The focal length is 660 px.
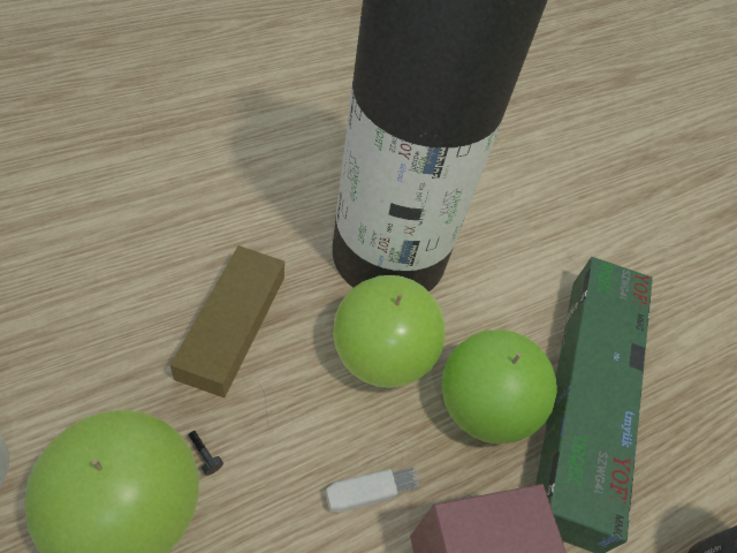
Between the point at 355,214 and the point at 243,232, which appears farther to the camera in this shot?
the point at 243,232

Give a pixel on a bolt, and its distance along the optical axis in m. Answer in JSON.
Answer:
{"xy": [205, 454], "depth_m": 0.388}

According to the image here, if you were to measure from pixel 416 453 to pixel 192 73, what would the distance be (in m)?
0.385

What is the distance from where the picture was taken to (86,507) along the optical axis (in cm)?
30.3

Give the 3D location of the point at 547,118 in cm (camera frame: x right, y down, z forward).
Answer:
(16.7, -14.8, 60.8)

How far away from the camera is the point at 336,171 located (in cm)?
53.8

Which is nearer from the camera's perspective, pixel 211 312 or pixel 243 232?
pixel 211 312

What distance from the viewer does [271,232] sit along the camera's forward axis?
0.496 metres

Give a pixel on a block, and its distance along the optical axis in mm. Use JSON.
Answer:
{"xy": [228, 322], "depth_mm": 424}

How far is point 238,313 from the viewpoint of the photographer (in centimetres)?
42.9

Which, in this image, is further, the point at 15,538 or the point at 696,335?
the point at 696,335

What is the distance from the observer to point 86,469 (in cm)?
31.0

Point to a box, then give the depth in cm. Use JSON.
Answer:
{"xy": [597, 407], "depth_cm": 40.4}

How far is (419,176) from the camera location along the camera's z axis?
1.196ft

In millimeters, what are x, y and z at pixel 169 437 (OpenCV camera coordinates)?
(-102, 82, 339)

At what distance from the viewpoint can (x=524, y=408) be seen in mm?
377

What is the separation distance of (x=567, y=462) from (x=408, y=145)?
20.5 cm

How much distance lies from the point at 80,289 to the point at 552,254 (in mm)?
349

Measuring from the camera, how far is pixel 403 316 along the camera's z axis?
0.391m

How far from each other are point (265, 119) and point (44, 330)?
24.7 cm
